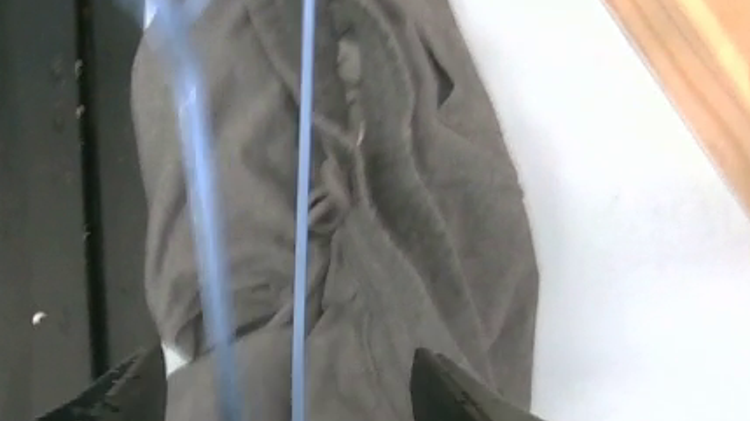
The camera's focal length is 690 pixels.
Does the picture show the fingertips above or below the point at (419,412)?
above
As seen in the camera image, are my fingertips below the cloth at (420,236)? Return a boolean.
true
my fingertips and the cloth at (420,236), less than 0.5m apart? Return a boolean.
true
